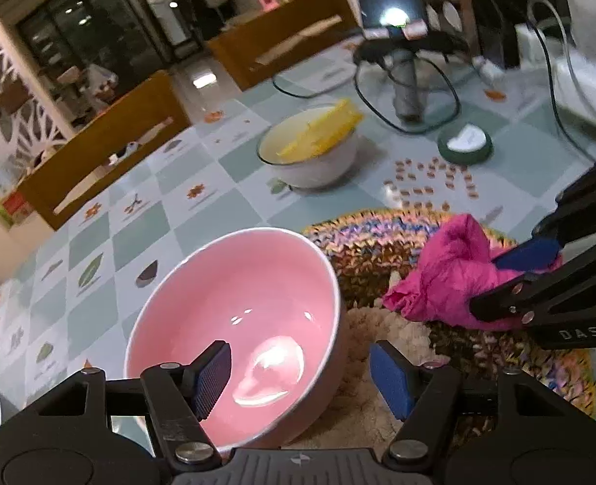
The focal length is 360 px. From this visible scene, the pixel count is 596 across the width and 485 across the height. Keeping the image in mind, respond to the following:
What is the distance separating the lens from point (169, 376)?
3.55 inches

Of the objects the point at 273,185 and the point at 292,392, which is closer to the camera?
the point at 292,392

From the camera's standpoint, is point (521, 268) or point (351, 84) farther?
point (351, 84)

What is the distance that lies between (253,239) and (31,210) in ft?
8.227

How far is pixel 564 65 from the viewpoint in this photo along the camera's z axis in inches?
11.06

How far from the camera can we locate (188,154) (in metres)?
0.614

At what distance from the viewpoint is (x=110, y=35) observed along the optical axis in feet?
12.748

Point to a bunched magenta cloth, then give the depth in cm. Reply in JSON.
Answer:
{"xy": [444, 276], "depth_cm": 20.2}

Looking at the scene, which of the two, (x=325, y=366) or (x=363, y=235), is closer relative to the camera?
(x=325, y=366)

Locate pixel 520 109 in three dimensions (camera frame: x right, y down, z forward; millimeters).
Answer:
(286, -177, 387)

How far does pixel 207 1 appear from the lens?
3.703 meters

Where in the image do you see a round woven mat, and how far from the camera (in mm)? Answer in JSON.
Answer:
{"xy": [390, 242], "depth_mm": 321}

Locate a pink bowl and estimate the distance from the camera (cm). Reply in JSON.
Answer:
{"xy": [244, 291], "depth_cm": 28.3}

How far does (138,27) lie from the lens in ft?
13.287

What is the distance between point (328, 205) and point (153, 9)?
16.882 ft

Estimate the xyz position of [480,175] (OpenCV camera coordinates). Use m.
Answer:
(0.189, -0.072, 0.340)

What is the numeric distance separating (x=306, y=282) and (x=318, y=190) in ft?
0.615

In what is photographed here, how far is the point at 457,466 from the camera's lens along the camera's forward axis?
0.168ft

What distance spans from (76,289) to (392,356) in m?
0.520

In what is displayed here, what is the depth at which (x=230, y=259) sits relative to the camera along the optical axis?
0.276m
